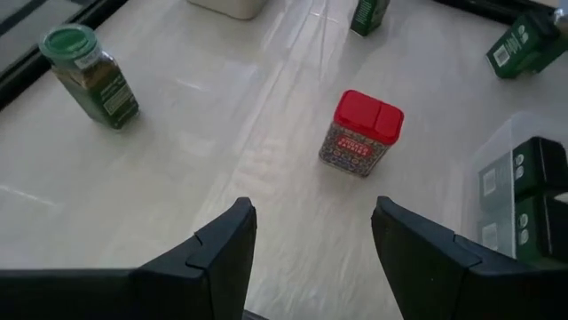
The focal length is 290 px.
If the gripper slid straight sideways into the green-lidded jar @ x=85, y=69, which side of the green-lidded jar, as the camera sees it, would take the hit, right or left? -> Right.
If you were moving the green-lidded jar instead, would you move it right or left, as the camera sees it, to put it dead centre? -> Right.
